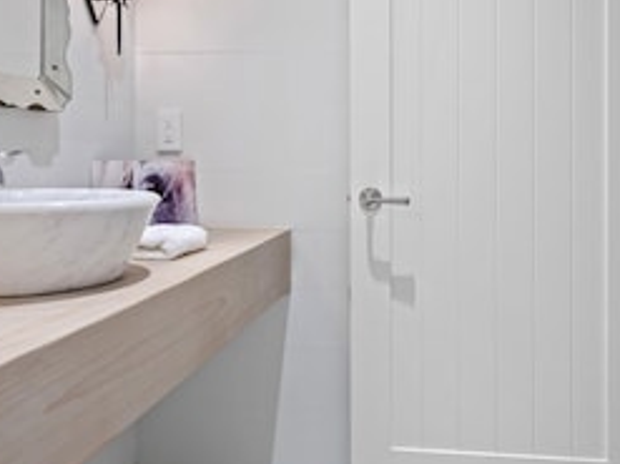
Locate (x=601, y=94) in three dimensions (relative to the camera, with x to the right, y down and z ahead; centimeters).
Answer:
(74, -35, 181)

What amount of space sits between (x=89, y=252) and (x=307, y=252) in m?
0.96

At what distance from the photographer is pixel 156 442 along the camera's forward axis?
7.61ft

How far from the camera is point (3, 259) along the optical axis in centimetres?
122

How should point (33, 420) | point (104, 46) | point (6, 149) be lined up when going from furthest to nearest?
point (104, 46) > point (6, 149) > point (33, 420)

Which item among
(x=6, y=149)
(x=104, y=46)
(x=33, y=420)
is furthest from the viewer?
(x=104, y=46)

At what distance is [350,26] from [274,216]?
1.89 ft

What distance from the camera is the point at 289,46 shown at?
6.95 feet

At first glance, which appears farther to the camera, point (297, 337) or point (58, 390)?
point (297, 337)

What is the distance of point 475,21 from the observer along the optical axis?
1.86 m

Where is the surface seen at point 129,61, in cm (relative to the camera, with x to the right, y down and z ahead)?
(-50, -49, 218)

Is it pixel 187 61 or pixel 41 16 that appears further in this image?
pixel 187 61

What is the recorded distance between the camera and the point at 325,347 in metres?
2.19

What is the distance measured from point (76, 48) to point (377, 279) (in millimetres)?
958

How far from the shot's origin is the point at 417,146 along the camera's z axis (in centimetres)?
194

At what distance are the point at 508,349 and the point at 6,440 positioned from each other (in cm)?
131

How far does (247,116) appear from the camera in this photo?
85.2 inches

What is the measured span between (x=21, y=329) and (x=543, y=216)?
127 centimetres

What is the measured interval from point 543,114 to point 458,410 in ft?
2.60

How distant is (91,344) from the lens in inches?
43.9

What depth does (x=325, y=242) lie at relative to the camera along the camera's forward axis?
2.16m

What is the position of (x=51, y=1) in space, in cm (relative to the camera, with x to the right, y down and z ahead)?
(-59, -55, 181)
